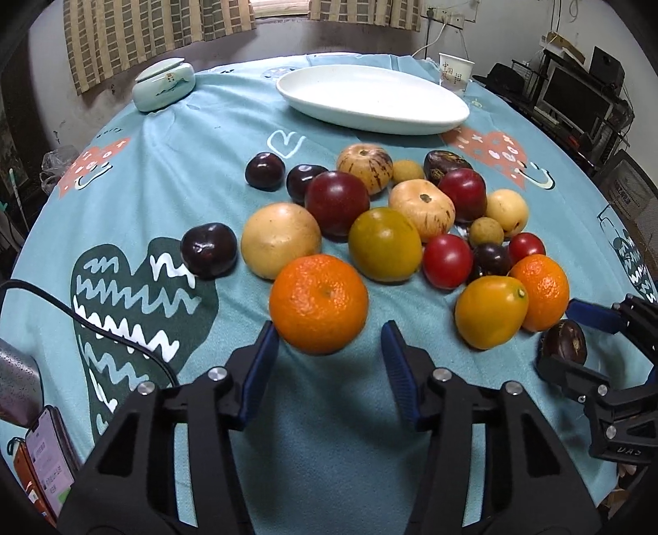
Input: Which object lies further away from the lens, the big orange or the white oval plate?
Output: the white oval plate
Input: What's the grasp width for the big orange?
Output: 43 millimetres
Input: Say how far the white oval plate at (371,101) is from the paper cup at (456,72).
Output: 223 millimetres
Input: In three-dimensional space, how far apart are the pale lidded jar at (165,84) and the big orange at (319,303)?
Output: 490 millimetres
